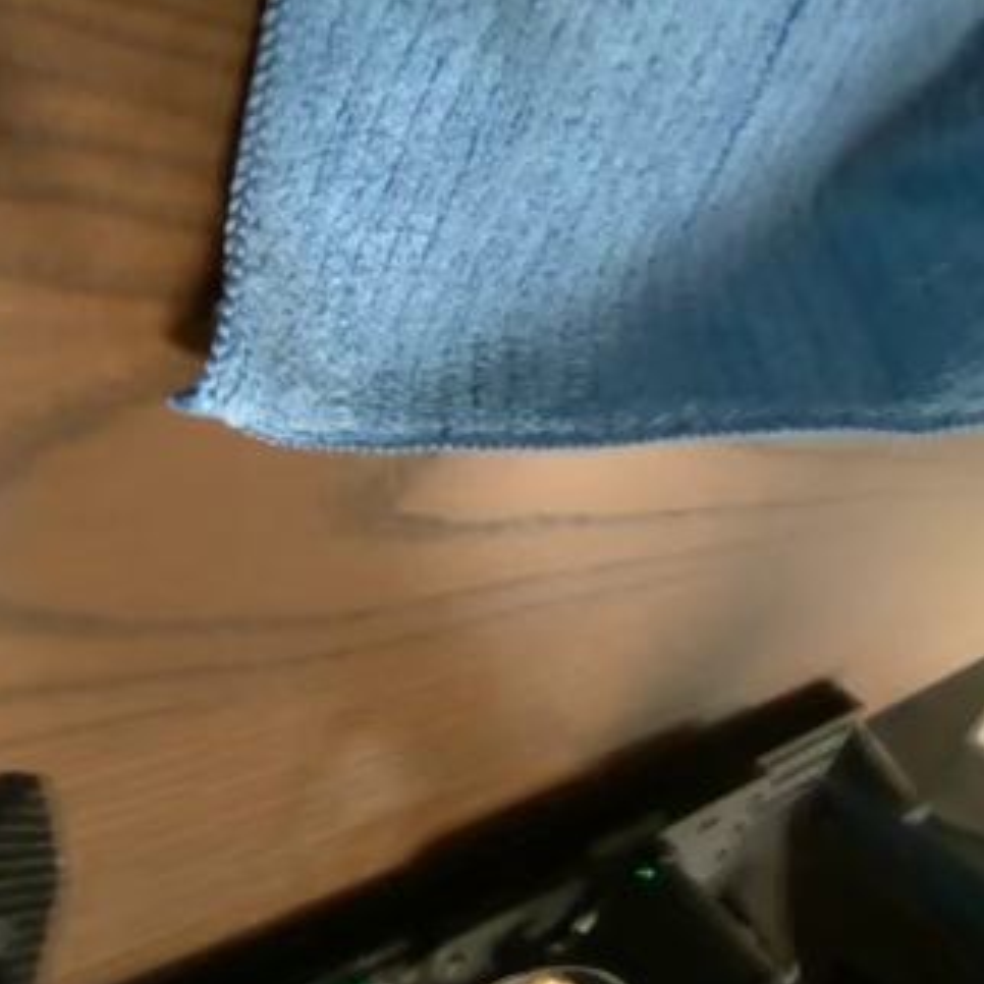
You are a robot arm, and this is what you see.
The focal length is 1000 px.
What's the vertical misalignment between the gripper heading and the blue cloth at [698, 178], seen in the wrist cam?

3.4cm up

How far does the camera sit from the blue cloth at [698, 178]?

22.0cm

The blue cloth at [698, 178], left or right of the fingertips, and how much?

6.4cm right

